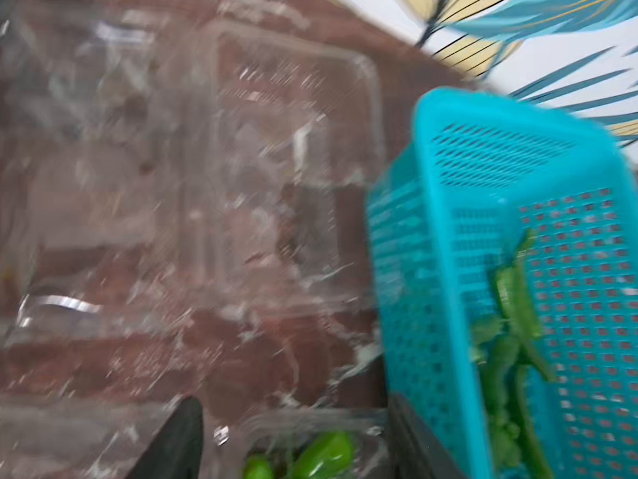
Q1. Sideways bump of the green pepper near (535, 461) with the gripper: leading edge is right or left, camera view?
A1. Right

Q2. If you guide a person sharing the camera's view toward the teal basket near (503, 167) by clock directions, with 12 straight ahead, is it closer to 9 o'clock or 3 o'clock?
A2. 3 o'clock

